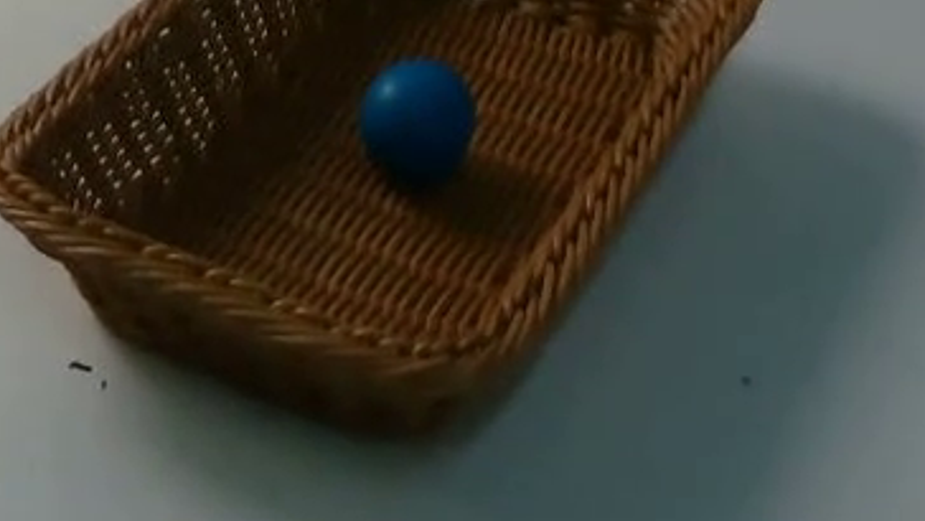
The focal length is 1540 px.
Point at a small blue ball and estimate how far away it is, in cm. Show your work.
Location: (415, 105)
Endpoints: (418, 59), (418, 189)
Apparent size = 189 - 59 = 130 px
Real size ≈ 4.7 cm
Distance from the camera = focal length * real size / apparent size = 1540 * 4.7 / 130 = 55.7 cm
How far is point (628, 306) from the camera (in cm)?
55.2
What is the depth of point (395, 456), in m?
0.51
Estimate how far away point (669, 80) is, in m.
0.54
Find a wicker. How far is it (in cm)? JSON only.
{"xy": [189, 169], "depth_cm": 58.7}
